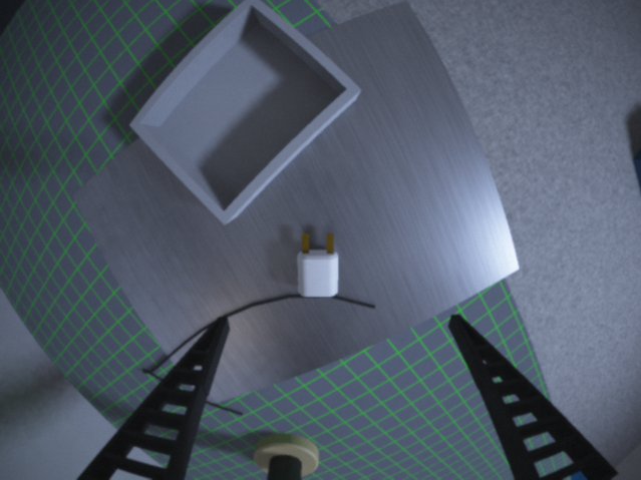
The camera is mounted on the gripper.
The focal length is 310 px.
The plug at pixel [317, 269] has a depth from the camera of 10.7 inches.
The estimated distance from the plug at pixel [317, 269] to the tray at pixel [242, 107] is 6.3 inches.
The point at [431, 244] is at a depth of 11.5 inches.
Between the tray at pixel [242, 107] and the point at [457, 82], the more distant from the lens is the point at [457, 82].
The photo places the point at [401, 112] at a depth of 10.3 inches.
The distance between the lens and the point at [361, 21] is 9.4 inches.
